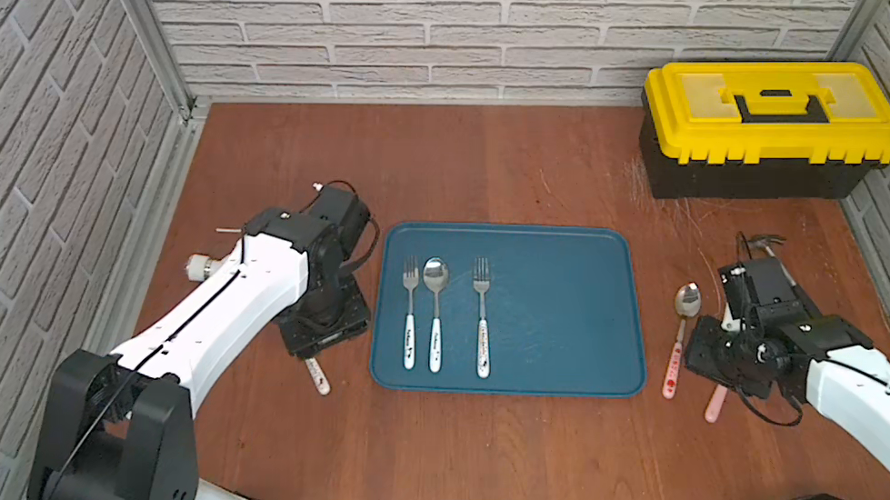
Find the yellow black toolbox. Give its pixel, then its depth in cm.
(714, 129), 97.2 cm
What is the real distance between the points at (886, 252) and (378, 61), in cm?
90.7
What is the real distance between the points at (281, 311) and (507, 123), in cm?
69.9
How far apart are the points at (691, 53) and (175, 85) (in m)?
0.943
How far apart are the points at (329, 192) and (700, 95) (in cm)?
60.0
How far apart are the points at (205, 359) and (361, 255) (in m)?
0.298
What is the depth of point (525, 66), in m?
1.204
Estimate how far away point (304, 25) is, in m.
1.141
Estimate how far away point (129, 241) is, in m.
1.093
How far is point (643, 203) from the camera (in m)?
1.095
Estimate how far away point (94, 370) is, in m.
0.446
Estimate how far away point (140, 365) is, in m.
0.454
